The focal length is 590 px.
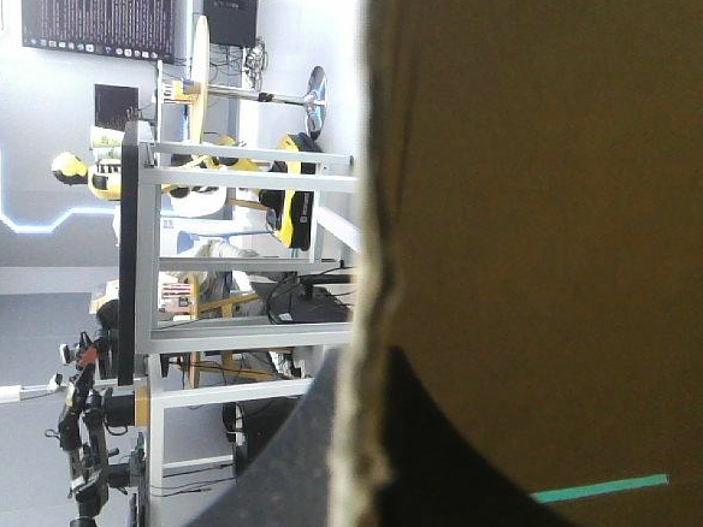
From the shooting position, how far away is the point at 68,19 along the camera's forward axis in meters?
5.575

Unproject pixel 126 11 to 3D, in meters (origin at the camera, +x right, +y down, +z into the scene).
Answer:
(-2.143, -2.416, 5.659)

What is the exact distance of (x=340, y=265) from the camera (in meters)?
3.332

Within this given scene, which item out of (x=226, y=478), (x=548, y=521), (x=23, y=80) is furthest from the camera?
(x=23, y=80)

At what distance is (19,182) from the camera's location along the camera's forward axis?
577.6 cm

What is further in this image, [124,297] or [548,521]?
[124,297]

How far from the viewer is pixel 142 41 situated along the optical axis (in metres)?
5.742

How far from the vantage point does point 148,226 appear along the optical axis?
77.31 inches

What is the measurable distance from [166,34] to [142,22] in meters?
0.237

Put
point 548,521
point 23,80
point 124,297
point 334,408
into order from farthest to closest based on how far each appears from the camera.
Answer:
point 23,80, point 124,297, point 334,408, point 548,521

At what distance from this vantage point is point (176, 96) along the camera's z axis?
3.508m

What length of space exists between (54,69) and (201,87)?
3.026 meters

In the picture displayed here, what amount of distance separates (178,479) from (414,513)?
3.205 meters

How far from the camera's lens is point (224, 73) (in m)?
5.612

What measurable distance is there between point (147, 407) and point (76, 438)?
0.417m

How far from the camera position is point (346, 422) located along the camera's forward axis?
0.089m

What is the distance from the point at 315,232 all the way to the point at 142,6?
11.978ft

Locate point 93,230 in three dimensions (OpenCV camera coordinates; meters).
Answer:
(-2.570, -0.334, 5.994)

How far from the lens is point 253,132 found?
5.287 meters

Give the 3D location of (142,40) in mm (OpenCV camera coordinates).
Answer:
(-2021, -2169, 5742)

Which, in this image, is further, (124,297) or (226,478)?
(226,478)

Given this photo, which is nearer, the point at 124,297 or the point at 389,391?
the point at 389,391

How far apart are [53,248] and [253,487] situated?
6570 mm
